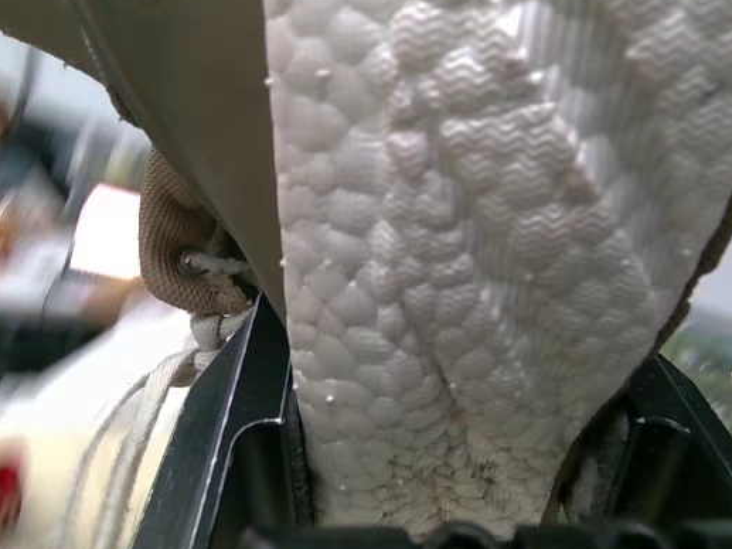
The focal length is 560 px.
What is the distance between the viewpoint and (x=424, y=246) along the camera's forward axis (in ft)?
0.202

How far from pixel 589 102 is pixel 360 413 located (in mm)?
45

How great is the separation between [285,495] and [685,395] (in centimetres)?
4.9

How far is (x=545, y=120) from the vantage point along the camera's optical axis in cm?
6.3

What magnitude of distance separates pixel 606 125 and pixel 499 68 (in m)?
0.015

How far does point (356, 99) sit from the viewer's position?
65 millimetres

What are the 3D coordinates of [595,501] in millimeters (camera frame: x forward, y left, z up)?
(66, -28, -28)

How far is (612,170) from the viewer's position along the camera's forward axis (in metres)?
0.066

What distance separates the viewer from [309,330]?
0.202 ft

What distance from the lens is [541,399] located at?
62 millimetres

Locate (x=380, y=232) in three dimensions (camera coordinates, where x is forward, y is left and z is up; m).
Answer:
(0.062, -0.001, 0.005)

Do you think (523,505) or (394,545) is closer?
(394,545)

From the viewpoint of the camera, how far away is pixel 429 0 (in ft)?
0.197

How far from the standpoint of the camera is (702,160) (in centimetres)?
6.6

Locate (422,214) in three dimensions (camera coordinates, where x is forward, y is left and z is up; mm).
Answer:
(64, -6, 7)

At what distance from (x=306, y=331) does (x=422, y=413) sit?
0.016m

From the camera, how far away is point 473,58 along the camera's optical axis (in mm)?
61

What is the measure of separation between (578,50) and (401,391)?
4.3cm

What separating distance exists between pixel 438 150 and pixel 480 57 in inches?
0.45
